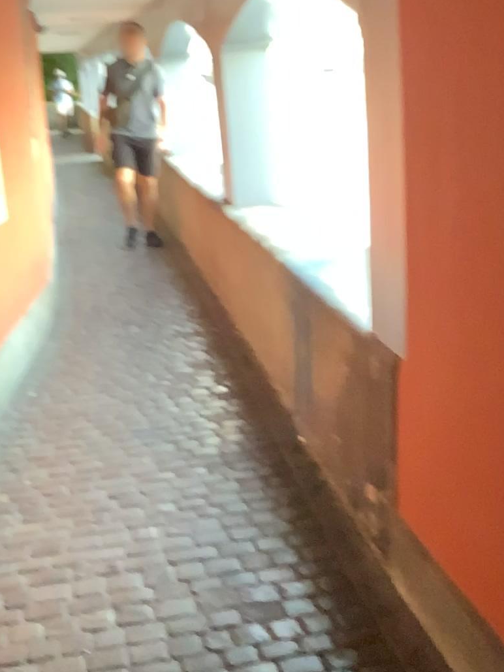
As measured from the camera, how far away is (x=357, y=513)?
10.4ft

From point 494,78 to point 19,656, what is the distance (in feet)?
5.79

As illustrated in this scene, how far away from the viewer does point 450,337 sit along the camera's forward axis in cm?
230

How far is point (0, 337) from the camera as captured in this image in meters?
4.76

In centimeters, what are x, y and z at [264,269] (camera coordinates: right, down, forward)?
(6, -30, 471)

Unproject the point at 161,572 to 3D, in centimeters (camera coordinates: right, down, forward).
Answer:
(-26, 67, 299)

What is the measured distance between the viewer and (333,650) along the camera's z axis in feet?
8.27

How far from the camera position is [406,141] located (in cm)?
247

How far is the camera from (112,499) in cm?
352

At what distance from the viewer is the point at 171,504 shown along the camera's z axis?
136 inches

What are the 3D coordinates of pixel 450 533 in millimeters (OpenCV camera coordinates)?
(456, 454, 2397)

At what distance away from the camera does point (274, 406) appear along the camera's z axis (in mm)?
4322

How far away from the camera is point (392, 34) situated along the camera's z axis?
249cm
